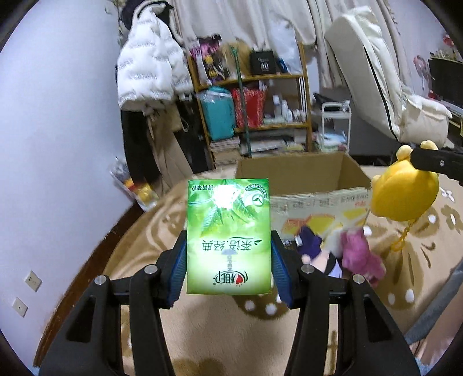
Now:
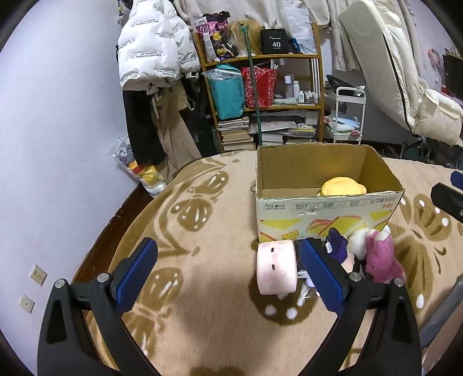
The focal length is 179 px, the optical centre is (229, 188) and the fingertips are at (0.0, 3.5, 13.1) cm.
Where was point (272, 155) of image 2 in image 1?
[251, 166]
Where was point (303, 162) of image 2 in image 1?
[281, 171]
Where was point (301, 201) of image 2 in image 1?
[271, 201]
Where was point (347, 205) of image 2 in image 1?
[316, 203]
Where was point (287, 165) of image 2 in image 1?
[266, 175]
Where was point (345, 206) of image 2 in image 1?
[316, 205]
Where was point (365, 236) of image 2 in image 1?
[340, 234]
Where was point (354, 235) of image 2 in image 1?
[330, 234]
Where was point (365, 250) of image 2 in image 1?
[341, 246]
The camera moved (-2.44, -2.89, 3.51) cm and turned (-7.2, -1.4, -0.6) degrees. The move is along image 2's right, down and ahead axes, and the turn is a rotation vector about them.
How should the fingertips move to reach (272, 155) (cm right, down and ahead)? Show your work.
Match in image 1: (251, 166)
Lens distortion: small
With the camera's turn undone = (251, 166) rotated by (7.2, 1.4, 0.6) degrees = (256, 143)
Disparity in x = 256 − 272 = -16 px
Pixels from centre = 256 − 229 = 27 px
Depth = (focal length × move right − pixels from centre × move ahead) ÷ disparity = (179 × (-2.44) − 27 × 3.51) ÷ (-16) = (-436.76 − 94.77) ÷ (-16) = -531.53 ÷ (-16) = 33.2 cm
Right of the camera ≈ 8.3 cm
Down from the camera ≈ -6.5 cm
From the fingertips = (right, down, depth) − fingertips = (8.3, -6.5, 33.2) − (0.0, 3.5, 13.1) = (8.3, -10.0, 20.1) cm
Is that point where the fingertips would close? no
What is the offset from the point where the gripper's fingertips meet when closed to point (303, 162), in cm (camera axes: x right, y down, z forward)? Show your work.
Match in image 1: (281, 171)
Lens distortion: too large to triangulate
Depth ≈ 33.1 cm
Right of the camera ≈ 14.8 cm
Down from the camera ≈ -5.3 cm
From the fingertips = (right, down, depth) − fingertips = (14.8, -5.3, 33.1) − (0.0, 3.5, 13.1) = (14.8, -8.8, 20.0) cm
Is that point where the fingertips would close? no
